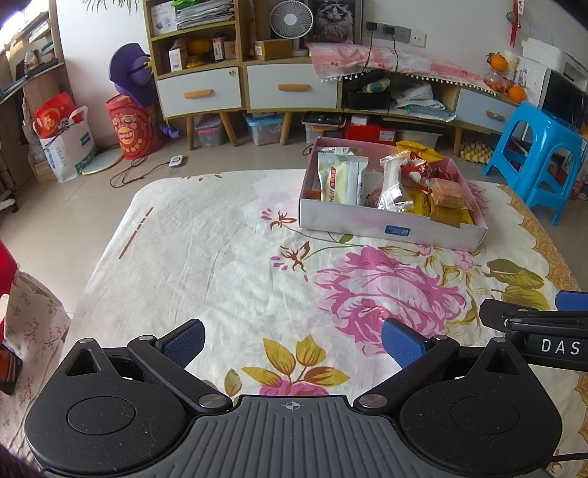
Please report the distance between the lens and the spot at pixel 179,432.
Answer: 4.6 centimeters
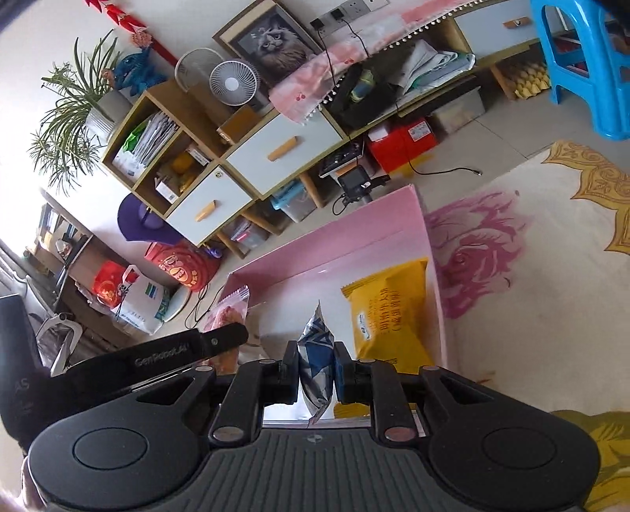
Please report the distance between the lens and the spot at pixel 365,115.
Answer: 81.3 centimeters
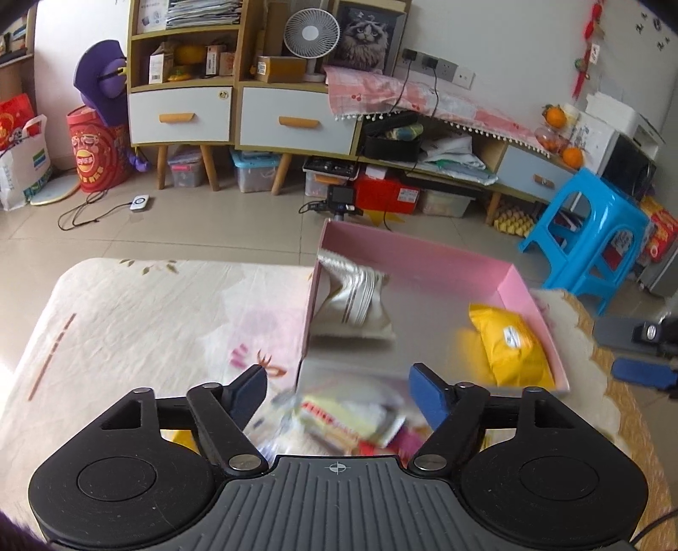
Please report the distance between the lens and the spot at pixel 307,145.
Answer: 92.1 centimeters
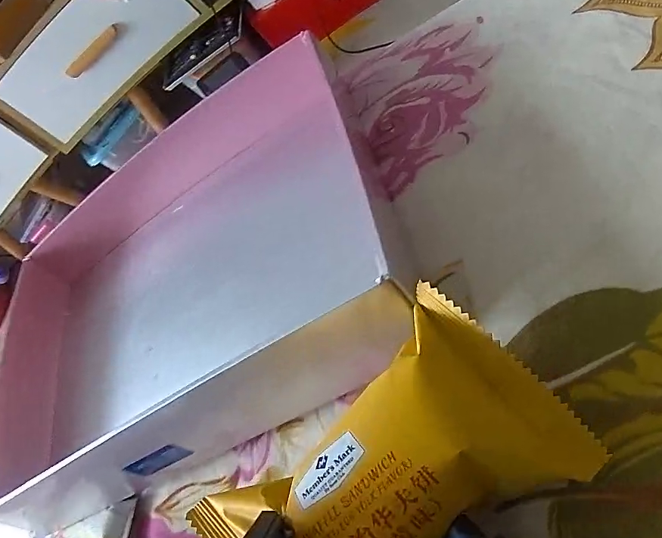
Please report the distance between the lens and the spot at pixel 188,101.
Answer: 113.0 centimeters
